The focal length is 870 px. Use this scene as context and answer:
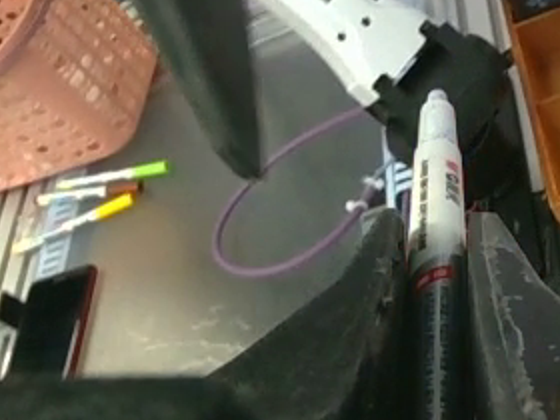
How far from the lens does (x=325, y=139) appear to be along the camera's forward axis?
2.537ft

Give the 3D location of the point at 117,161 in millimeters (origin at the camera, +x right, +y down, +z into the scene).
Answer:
(-160, -52, 924)

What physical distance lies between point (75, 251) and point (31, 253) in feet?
0.191

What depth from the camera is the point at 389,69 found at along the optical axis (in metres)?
0.539

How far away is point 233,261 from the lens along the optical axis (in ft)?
2.488

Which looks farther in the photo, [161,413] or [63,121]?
[63,121]

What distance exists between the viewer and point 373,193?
709 mm

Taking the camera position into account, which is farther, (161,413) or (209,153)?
(209,153)

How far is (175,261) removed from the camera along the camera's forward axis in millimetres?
798

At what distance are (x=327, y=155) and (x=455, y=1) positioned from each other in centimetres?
18.6

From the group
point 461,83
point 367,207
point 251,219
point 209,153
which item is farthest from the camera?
point 209,153

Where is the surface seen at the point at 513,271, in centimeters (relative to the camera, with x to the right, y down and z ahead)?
(3.0, 0.8, 10.8)

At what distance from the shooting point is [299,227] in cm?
73.8

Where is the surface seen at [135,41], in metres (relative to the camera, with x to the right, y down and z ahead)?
(-0.149, -0.180, 0.943)

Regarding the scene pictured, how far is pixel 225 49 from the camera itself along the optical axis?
0.573 feet

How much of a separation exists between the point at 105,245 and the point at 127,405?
0.843m

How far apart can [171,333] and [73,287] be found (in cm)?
13.7

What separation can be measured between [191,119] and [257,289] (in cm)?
23.7

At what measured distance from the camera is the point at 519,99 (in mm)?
675

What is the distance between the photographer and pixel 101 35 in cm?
89.0

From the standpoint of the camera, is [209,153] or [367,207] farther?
[209,153]

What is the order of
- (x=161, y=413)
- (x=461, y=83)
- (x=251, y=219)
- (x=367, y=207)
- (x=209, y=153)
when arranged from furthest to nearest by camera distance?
(x=209, y=153), (x=251, y=219), (x=367, y=207), (x=461, y=83), (x=161, y=413)

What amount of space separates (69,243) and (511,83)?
45.9cm
